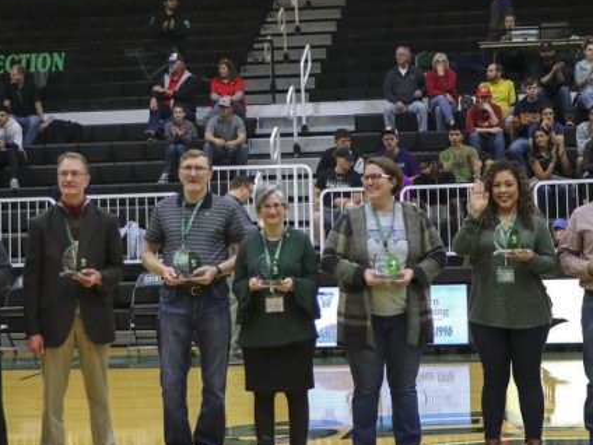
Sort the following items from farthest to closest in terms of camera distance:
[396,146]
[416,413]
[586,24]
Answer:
[586,24]
[396,146]
[416,413]

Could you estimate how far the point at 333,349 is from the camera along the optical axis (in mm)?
14610

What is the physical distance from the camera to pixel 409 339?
7.87 metres

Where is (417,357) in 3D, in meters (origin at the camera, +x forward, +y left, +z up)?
(7.93, -0.66, -0.74)

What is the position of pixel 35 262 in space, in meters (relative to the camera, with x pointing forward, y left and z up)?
(8.00, 1.43, -0.22)

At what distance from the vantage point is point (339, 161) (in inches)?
624

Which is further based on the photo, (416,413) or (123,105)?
(123,105)

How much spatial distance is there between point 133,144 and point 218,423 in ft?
37.7

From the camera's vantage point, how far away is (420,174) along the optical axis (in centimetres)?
1612

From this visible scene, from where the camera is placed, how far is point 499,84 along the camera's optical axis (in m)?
18.3

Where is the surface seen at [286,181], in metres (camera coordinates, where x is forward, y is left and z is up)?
(16.83, 0.12, 0.48)

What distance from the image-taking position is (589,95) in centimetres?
1790

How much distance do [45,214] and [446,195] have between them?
7.68m

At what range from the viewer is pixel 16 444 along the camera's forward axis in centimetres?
942

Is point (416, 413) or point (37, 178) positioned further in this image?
point (37, 178)

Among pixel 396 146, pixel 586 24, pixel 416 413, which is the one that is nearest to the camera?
pixel 416 413

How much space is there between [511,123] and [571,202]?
2.65 m

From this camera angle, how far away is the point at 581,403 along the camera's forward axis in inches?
409

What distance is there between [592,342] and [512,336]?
0.43 metres

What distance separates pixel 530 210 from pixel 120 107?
13176 millimetres

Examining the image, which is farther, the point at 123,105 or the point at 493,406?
the point at 123,105

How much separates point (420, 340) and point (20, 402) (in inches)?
187

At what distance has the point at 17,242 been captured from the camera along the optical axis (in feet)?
53.7
